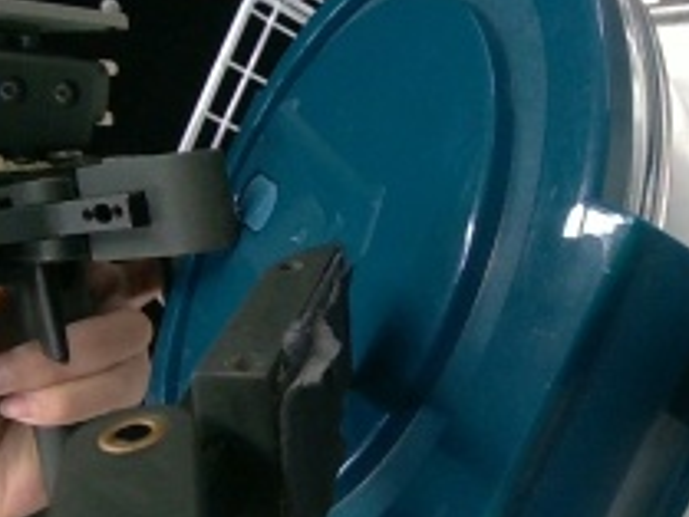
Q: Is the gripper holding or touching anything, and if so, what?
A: It seems to be at the glossy blue object; contact is unclear
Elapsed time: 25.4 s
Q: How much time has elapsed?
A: 25.4 s
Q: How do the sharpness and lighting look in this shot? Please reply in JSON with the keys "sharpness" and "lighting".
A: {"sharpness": "somewhat blurry", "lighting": "uneven, with bright reflections and dark areas"}
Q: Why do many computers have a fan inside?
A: A fan moves air through the computer to keep its parts from overheating.
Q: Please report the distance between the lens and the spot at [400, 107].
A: 11.8 centimeters
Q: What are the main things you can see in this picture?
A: Blue rounded object, dark gripper, hand, white wire rack
